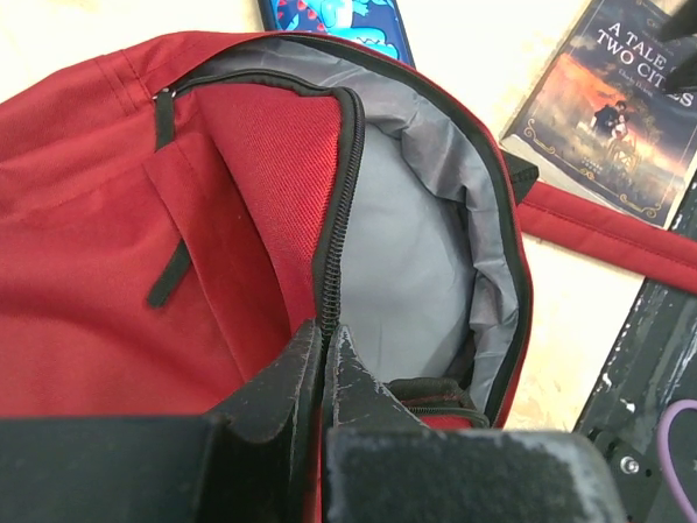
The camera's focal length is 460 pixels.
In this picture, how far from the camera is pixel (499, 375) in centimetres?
29.2 cm.
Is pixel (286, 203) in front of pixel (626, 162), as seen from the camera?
Yep.
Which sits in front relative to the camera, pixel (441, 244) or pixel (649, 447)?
Pixel (441, 244).
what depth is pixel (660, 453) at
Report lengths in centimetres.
36.8 cm.
